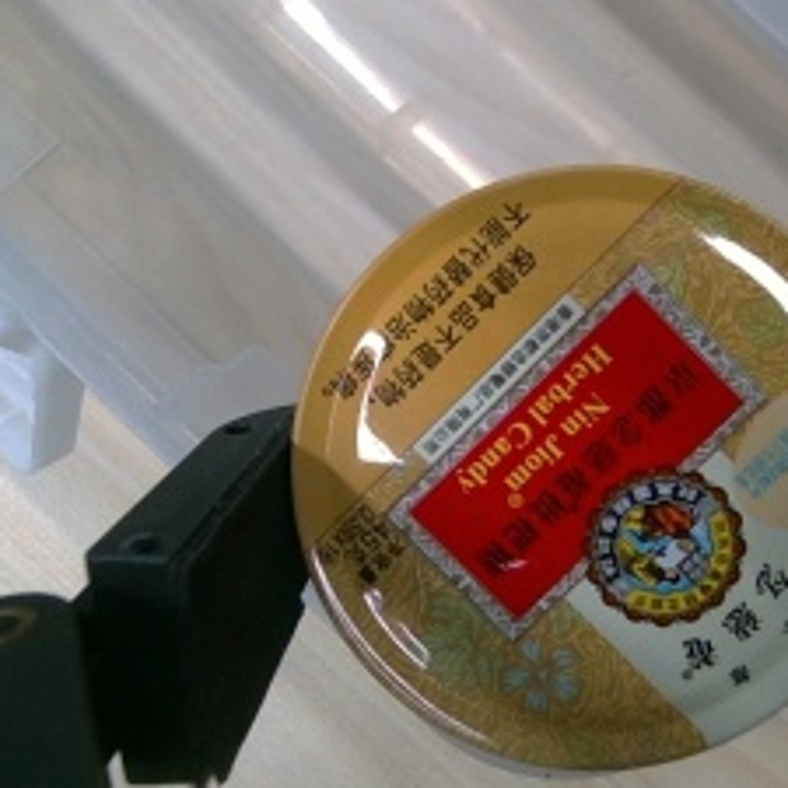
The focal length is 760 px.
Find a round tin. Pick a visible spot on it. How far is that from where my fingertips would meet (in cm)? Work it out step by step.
Where the fingertips would meet: at (566, 439), depth ≈ 11.2 cm
Round tin: at (597, 457), depth ≈ 8.2 cm
Forward = object depth - fingertip depth = 8.2 - 11.2 = -3.0 cm
Right of the fingertips ≈ 0.1 cm
Down from the fingertips ≈ 0.0 cm
Distance = sqrt(forward^2 + right^2 + down^2) = sqrt((-3.0)^2 + 0.1^2 + 0.0^2) = 3.0 cm
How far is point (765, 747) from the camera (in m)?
0.22
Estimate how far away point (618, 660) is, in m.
0.08
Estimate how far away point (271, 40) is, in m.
0.24
